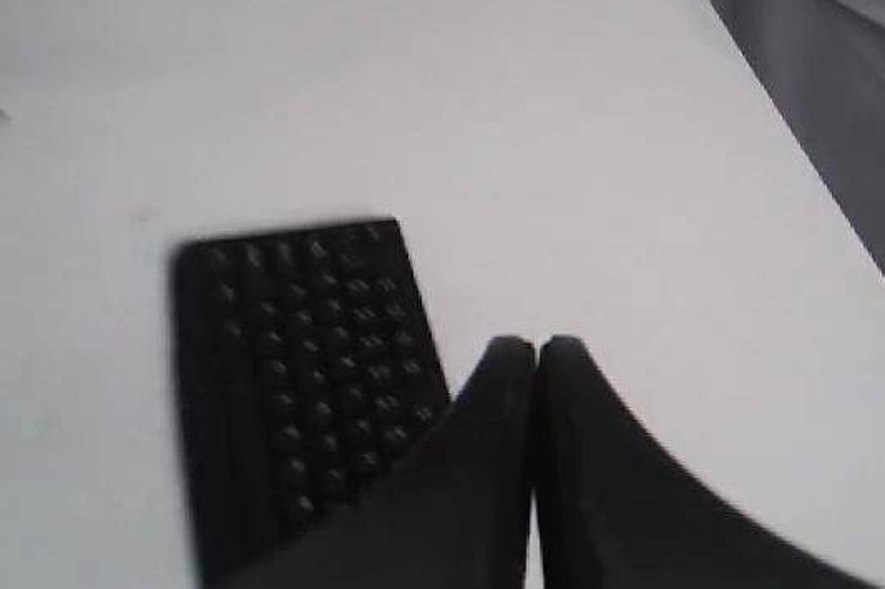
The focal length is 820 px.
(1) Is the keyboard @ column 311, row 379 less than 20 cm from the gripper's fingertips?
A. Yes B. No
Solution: B. No
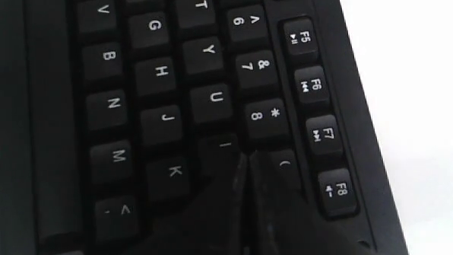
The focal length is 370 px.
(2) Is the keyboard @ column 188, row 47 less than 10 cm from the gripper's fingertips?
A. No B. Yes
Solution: B. Yes
